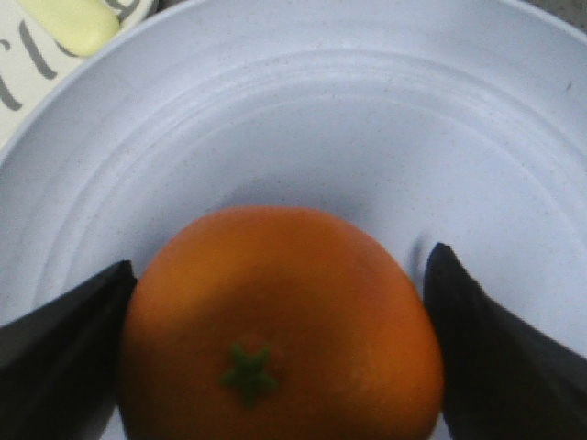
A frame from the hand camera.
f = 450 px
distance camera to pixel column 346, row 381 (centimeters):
7.5
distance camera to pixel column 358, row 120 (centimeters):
15.6
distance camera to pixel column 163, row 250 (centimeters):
9.5
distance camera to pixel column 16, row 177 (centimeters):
13.0
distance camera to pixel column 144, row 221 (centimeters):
14.8
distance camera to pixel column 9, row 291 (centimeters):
13.2
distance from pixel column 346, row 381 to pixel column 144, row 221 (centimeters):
9.6
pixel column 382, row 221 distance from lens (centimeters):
14.9
